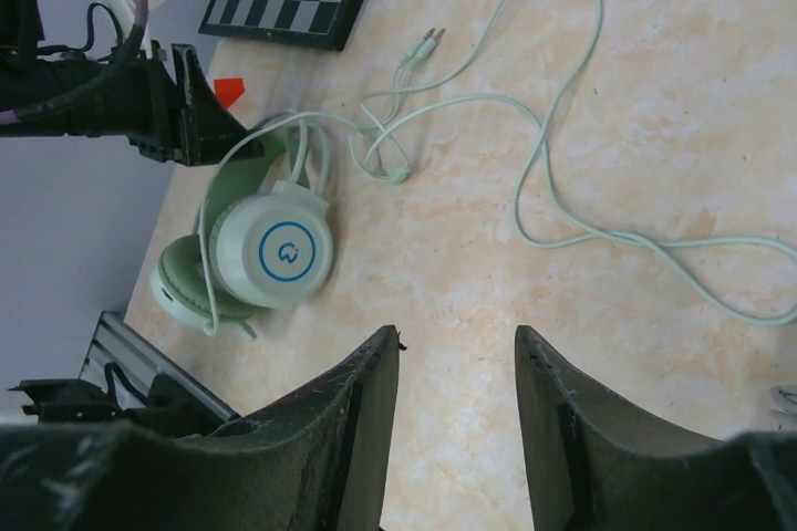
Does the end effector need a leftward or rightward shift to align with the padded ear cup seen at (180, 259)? left
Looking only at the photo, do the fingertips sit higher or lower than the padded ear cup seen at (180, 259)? lower
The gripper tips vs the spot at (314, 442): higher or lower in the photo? higher
